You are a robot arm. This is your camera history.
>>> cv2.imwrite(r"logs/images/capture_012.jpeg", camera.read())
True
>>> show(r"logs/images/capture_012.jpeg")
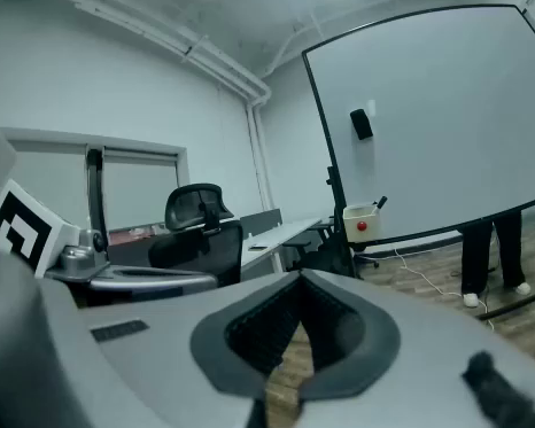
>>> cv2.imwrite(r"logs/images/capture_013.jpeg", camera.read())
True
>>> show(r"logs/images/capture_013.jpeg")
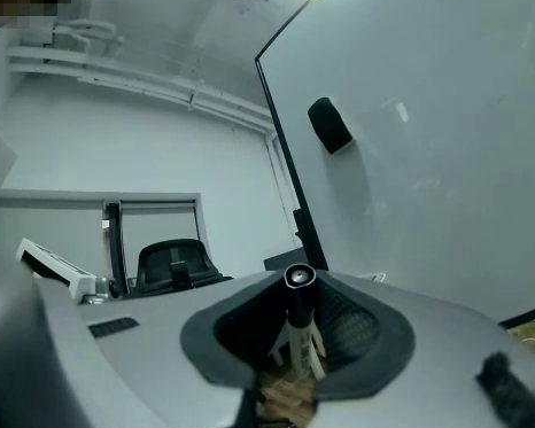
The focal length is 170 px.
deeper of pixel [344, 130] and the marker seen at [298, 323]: pixel [344, 130]
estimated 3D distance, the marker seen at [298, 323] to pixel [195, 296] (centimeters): 7
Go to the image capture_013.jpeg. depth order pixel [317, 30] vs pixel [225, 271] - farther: pixel [225, 271]
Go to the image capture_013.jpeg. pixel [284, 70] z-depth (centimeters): 38
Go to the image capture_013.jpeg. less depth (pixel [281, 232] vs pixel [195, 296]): pixel [195, 296]
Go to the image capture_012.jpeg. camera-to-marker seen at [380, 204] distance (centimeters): 44
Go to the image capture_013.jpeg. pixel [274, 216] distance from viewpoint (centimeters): 222
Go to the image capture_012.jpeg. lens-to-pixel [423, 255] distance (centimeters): 171
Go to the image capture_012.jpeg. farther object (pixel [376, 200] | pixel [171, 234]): pixel [171, 234]
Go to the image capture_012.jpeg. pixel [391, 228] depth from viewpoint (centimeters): 52
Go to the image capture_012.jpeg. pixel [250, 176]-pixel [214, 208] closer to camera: pixel [214, 208]
